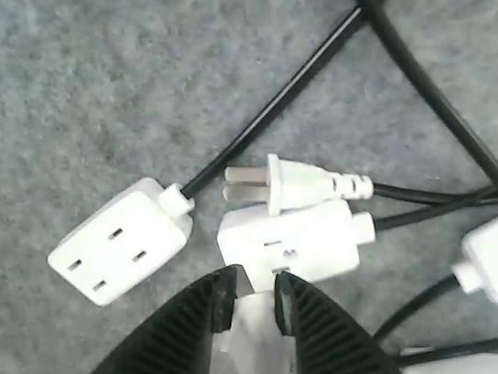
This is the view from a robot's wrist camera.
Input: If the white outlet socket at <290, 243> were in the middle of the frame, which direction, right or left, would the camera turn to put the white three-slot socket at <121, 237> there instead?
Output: Left
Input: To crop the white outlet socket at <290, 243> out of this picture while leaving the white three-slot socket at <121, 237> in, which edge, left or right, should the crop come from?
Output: Right
